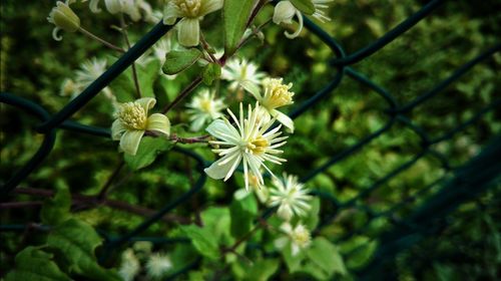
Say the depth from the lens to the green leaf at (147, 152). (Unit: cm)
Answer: 19 centimetres.
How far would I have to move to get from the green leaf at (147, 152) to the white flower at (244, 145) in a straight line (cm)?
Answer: 3 centimetres.
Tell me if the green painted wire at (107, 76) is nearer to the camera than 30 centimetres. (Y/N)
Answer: Y.
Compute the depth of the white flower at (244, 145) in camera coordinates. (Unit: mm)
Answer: 182 millimetres.
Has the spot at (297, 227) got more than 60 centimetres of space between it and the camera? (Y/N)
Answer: N.
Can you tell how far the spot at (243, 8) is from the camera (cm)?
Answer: 16 centimetres.
